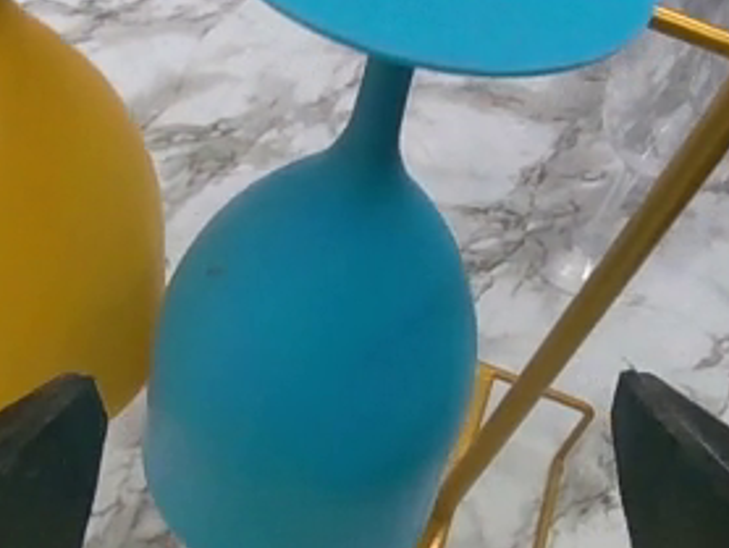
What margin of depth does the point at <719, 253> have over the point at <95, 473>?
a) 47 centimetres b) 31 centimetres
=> a
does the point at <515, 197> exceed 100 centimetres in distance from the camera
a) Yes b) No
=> b
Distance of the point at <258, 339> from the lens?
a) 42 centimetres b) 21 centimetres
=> b
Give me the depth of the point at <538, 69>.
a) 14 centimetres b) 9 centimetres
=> a
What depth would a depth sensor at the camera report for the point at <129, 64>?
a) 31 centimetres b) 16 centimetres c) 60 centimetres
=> c
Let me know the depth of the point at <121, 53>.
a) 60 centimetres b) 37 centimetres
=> a
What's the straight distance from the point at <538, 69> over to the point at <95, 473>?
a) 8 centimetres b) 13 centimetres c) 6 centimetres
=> a
